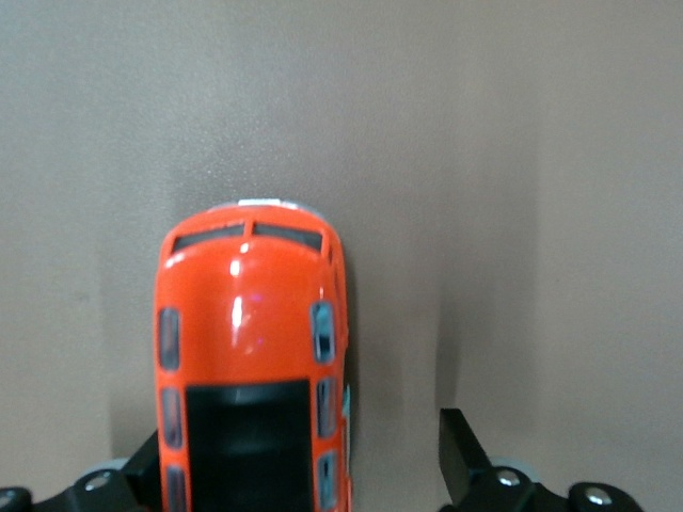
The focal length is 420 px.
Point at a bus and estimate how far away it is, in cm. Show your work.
Pixel: (251, 363)
Edge pixels: (155, 356), (345, 356)
Span in pixels = 345 - 155 = 190 px
Real span ≈ 5.2 cm
Distance from the camera = focal length * real span / span in pixels = 420 * 5.2 / 190 = 11.5 cm
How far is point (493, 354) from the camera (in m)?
0.150
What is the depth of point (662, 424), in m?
0.158
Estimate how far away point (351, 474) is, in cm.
14.7
